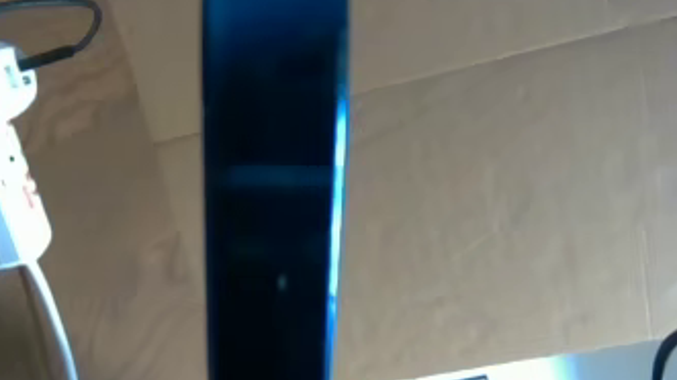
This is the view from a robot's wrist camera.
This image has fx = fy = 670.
[INFO] depth to the spot at pixel x=46, y=319: 19.8 in
[INFO] which nearer the spot at pixel x=80, y=182 vs the spot at pixel x=473, y=278: The spot at pixel x=80, y=182
[INFO] line length the spot at pixel x=76, y=203 to the spot at pixel x=84, y=207: 0.6 in
